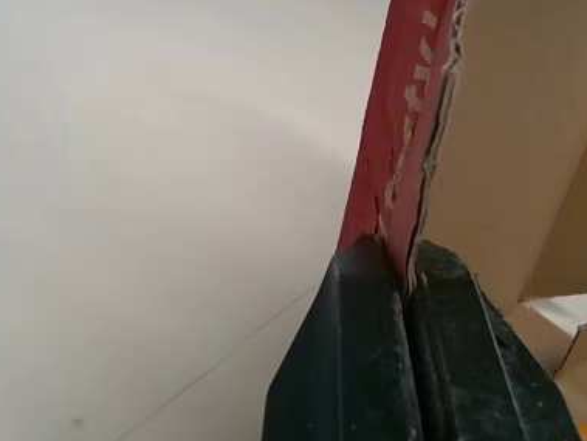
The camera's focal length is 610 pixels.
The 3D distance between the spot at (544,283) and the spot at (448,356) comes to 28.2 centimetres.
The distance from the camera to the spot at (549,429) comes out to 5.8 centimetres.
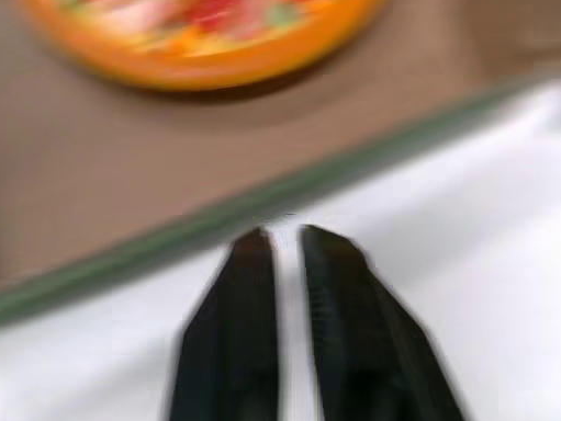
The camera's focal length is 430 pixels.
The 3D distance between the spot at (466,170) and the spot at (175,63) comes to 12.1 centimetres.
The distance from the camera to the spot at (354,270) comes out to 7.9 centimetres.
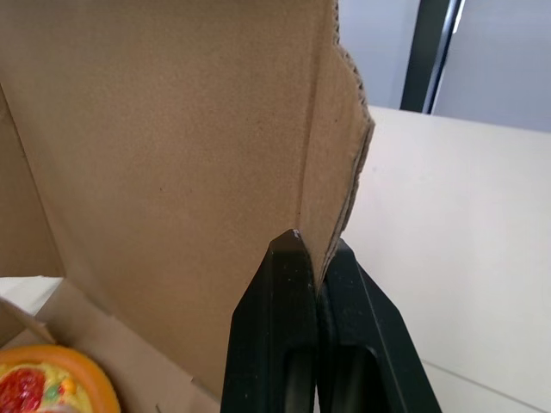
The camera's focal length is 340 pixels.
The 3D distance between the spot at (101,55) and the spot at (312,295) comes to 13.3 centimetres.
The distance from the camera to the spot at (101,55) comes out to 13.7 centimetres.
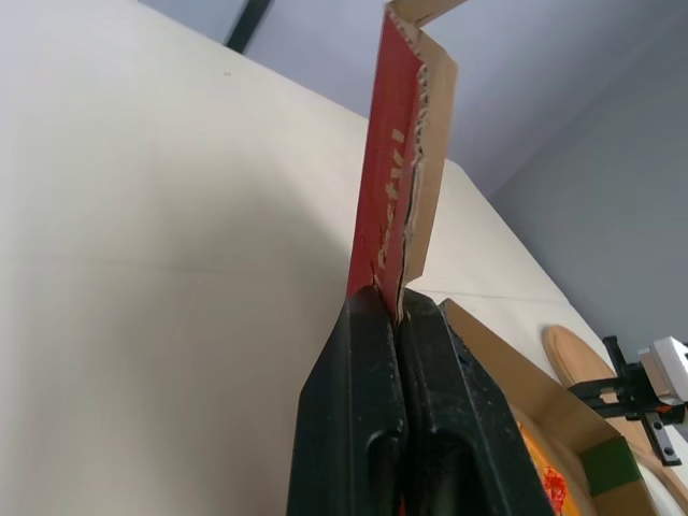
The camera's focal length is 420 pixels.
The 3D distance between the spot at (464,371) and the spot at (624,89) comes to 102.6 centimetres.
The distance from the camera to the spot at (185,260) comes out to 27.0 centimetres.
